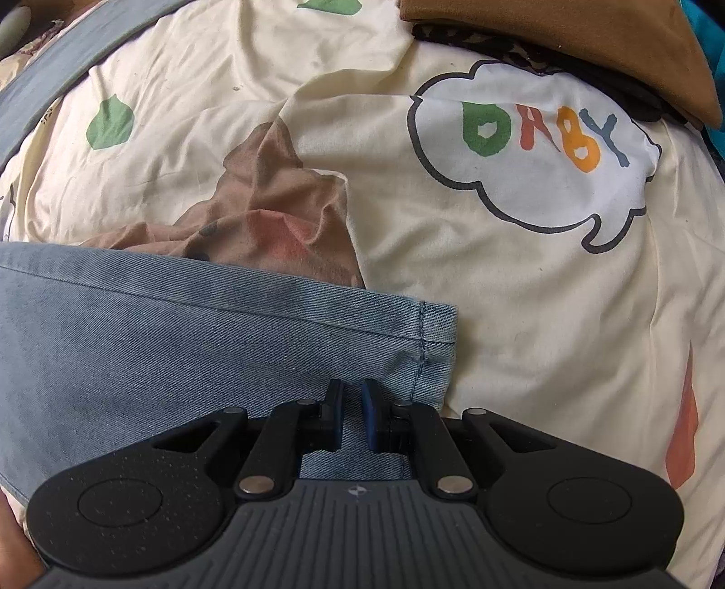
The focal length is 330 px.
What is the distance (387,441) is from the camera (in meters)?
0.090

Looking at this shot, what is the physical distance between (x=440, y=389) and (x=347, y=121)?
13.4 centimetres

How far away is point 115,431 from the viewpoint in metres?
0.150

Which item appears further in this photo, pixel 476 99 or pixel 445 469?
pixel 476 99

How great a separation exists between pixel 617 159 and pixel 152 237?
279mm

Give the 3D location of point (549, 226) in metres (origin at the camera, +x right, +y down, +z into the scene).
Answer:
(0.098, -0.039, 0.149)

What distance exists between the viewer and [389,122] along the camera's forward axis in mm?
149

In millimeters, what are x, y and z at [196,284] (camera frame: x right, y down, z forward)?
(-78, -9, 149)

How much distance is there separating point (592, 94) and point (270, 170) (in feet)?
0.698

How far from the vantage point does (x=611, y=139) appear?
0.149 m

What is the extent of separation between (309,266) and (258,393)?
2.49 inches

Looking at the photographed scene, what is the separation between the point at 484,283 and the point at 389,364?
0.057 m

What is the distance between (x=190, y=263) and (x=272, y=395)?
75 mm

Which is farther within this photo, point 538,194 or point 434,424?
point 538,194

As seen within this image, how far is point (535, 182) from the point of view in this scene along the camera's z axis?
150 mm

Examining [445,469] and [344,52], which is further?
[344,52]

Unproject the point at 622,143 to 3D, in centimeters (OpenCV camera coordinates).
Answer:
(16.8, -10.2, 14.6)

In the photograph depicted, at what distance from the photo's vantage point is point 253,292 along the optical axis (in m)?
0.148

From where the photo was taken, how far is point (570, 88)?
15.2 cm

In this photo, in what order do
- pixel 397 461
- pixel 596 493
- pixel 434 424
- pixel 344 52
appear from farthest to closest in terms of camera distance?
pixel 344 52 → pixel 397 461 → pixel 434 424 → pixel 596 493

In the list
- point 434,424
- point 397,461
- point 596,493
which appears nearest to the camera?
point 596,493

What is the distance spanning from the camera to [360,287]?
147mm

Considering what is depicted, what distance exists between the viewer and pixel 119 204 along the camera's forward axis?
167mm
